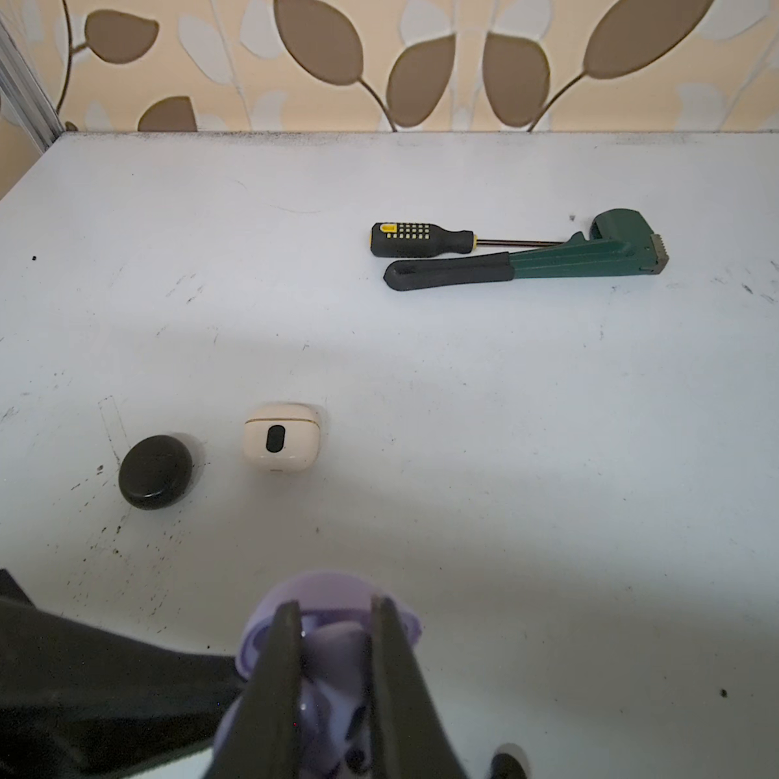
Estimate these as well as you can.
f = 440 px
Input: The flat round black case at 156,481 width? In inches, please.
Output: roughly 2.0 in
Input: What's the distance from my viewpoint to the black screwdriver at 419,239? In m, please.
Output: The depth is 0.383 m.
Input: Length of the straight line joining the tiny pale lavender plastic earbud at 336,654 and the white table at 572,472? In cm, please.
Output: Looks like 25.0 cm.
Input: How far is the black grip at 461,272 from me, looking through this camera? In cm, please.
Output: 37.2 cm, roughly.
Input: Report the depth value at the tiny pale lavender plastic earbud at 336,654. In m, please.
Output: Somewhere near 0.087 m.
